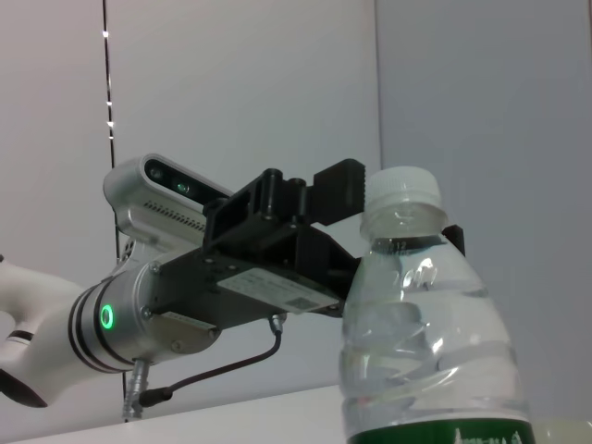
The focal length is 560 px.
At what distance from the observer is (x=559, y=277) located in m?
0.568

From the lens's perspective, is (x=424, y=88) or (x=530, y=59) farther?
(x=424, y=88)

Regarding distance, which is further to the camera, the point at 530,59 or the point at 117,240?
the point at 117,240

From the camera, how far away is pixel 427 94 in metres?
0.765

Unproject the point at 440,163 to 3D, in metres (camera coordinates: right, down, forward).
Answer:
(0.183, -0.080, 0.743)

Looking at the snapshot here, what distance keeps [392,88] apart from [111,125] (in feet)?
1.341

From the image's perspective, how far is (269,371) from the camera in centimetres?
81.2

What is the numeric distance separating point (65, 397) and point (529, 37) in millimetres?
688

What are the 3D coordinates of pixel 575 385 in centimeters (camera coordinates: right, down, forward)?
(26.8, 15.9, 55.5)

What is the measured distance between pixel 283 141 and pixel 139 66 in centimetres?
22.3

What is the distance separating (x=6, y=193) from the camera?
700mm

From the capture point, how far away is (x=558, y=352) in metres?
0.573

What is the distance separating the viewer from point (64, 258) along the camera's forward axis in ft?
2.372

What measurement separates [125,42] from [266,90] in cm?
20.2

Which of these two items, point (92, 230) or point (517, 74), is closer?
point (517, 74)

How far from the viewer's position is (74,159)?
72.8cm

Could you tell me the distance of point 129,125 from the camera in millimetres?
753

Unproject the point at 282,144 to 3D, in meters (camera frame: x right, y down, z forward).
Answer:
(-0.029, -0.117, 0.830)

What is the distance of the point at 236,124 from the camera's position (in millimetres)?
805

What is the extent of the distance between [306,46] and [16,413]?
0.631m

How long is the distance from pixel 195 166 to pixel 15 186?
225 millimetres
